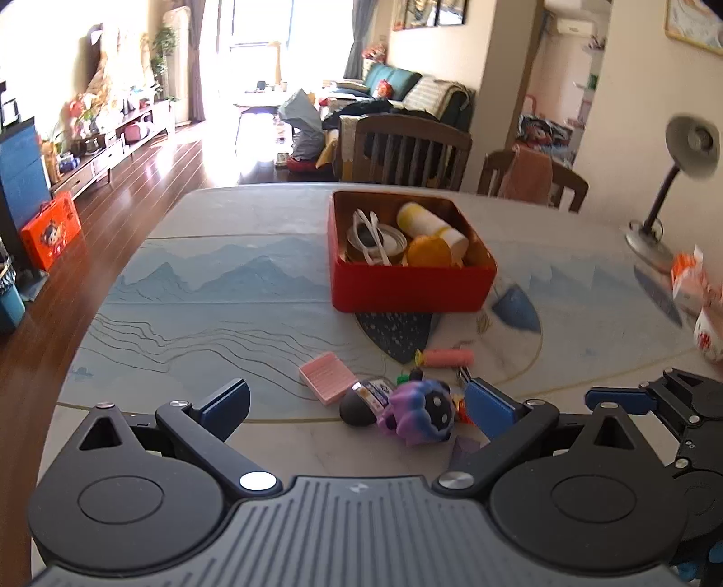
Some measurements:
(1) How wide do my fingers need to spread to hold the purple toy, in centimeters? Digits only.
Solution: 5.8
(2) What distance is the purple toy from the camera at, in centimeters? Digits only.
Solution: 23.1
